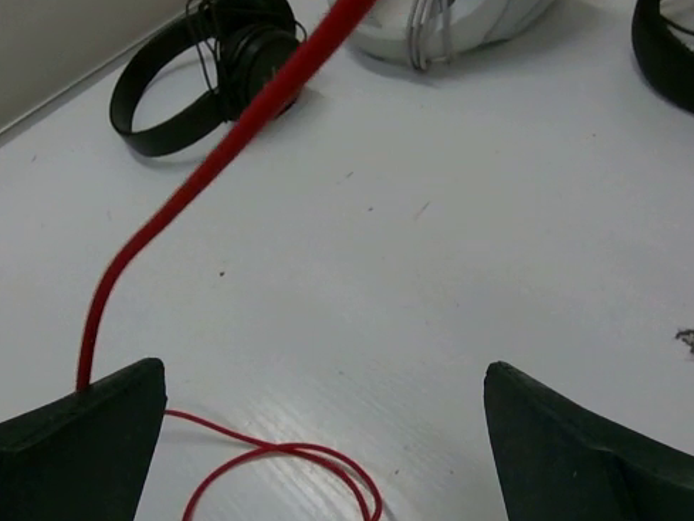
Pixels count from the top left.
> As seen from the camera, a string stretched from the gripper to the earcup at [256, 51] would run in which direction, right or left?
Left.
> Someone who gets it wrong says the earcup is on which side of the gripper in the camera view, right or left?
Right.
